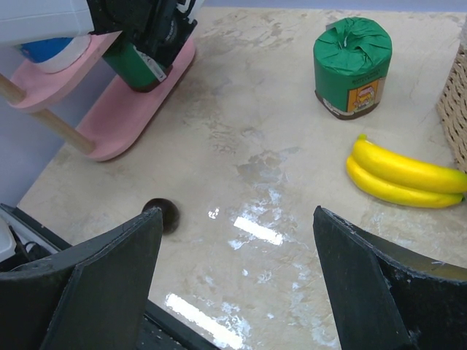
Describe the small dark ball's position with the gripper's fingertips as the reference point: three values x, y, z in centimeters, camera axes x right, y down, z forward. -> -11.3, 3.9, 33.3
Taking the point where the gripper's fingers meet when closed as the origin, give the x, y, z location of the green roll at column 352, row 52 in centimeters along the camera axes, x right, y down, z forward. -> 16.6, -20.2, 26.4
